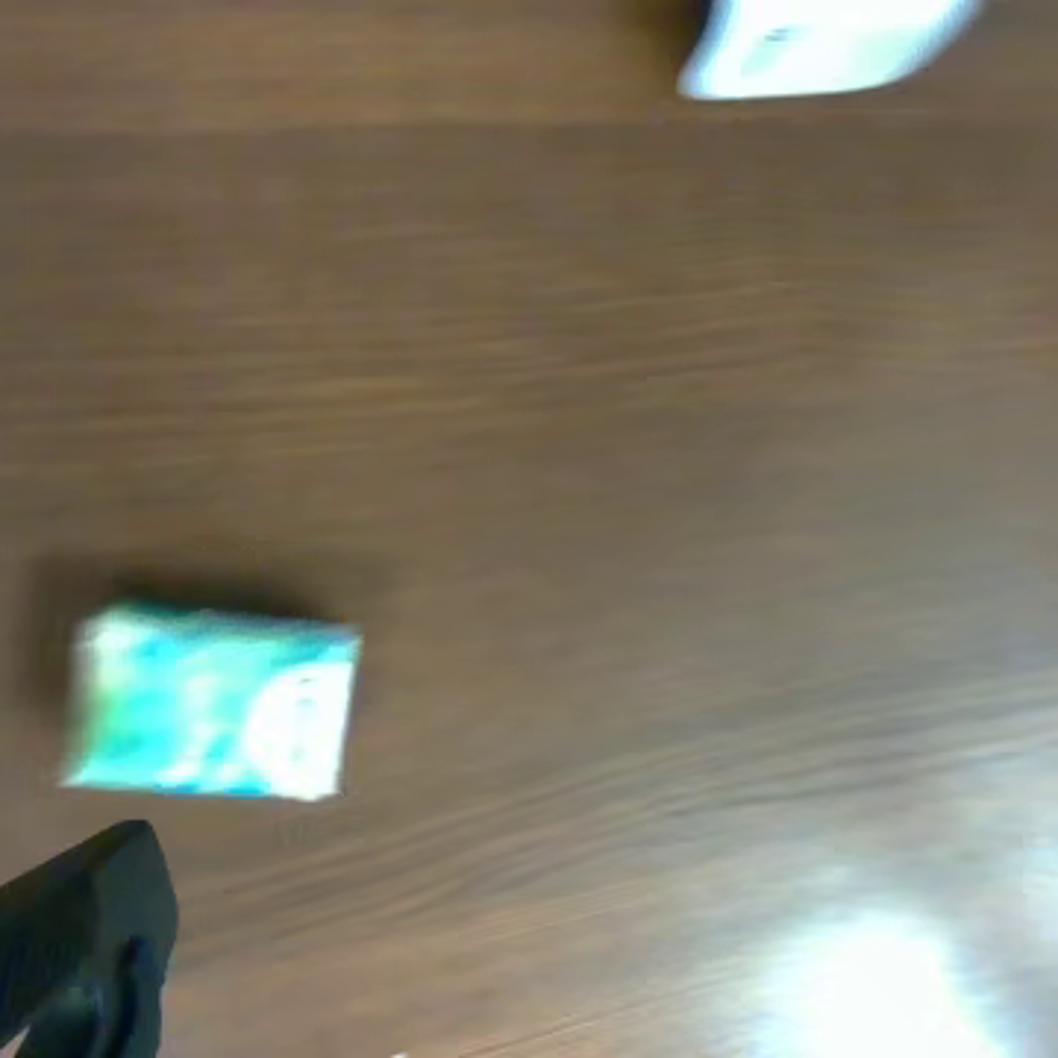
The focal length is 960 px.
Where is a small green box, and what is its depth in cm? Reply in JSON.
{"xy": [213, 692], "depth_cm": 28.6}
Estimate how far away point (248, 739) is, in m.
0.290
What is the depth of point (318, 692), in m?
0.295
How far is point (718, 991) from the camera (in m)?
0.387
